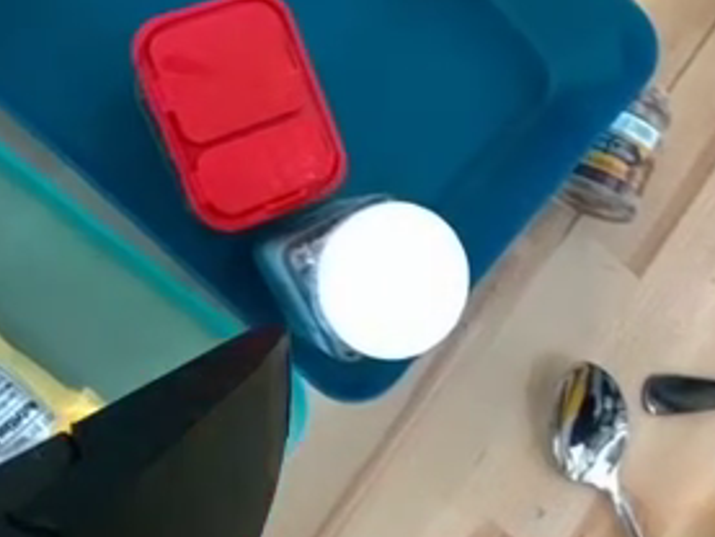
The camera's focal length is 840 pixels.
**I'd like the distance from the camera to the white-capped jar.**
236 mm

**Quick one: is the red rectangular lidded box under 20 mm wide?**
no

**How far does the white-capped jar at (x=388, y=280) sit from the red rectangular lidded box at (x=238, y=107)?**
68 mm

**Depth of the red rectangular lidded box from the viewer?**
246 mm

